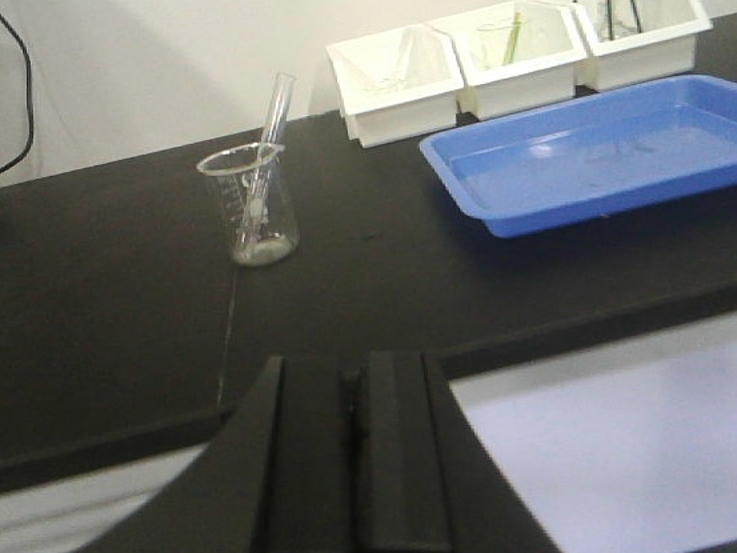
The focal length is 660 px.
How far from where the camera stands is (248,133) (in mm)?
1071

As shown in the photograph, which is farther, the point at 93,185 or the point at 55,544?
the point at 93,185

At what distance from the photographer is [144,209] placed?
0.824 meters

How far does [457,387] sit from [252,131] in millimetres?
754

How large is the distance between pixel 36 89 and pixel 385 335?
0.856 metres

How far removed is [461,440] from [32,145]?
115.3cm

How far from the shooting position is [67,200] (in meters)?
0.931

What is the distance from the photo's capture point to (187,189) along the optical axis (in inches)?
33.87

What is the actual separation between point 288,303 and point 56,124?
29.16 inches

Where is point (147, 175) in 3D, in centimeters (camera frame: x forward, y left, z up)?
(97.1, 33.0, 15.2)

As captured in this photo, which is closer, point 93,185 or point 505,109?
point 505,109

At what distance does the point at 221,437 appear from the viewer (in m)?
0.093

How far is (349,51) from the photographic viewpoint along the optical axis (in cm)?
100.4

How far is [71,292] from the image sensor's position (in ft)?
2.113

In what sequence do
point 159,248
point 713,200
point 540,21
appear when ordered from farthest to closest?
point 540,21 > point 159,248 > point 713,200

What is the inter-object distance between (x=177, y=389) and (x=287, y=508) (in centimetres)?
40.4

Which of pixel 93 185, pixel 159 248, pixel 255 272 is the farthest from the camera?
pixel 93 185

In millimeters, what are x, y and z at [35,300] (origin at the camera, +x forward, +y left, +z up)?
(645, 327, -23)

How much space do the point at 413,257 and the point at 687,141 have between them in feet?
1.029

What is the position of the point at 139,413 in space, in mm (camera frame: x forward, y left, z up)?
(450, 155, -93)

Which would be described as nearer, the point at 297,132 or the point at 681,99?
the point at 681,99

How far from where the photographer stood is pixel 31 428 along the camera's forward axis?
459mm

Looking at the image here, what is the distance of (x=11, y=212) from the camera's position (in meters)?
0.940
